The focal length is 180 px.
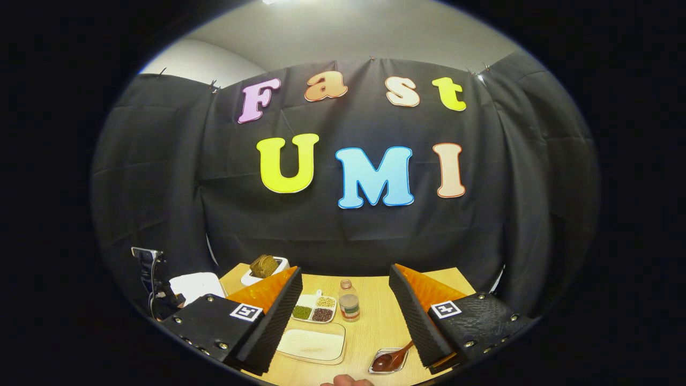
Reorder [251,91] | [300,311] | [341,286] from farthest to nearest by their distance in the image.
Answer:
1. [251,91]
2. [300,311]
3. [341,286]

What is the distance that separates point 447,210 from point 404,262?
1.181 ft

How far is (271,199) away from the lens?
0.795 meters

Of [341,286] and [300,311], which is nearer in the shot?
[341,286]

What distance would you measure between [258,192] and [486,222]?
1.218 m

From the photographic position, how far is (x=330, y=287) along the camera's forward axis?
64.2 centimetres

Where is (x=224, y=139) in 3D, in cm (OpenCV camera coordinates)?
(-65.8, -35.2, 72.6)

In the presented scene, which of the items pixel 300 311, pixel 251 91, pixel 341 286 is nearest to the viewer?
pixel 341 286

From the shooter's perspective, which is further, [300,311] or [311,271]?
[311,271]

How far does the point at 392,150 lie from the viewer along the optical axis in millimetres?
750

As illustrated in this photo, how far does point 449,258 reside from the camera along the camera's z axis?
0.736 metres

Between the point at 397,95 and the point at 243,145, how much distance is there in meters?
0.866

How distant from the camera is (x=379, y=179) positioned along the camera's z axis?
2.489 feet

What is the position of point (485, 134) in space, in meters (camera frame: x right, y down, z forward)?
(0.787, -0.394, 0.672)

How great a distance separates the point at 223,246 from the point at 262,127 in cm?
81.0

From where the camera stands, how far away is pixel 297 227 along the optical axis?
80.0cm

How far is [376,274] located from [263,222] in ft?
2.098

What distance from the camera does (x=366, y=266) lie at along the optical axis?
78.2 cm

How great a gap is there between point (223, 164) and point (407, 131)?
97.0cm

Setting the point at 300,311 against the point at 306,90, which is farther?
the point at 306,90

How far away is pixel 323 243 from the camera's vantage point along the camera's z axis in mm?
795

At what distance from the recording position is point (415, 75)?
71.8 cm

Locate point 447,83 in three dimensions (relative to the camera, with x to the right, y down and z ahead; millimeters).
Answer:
(625, -780, 691)
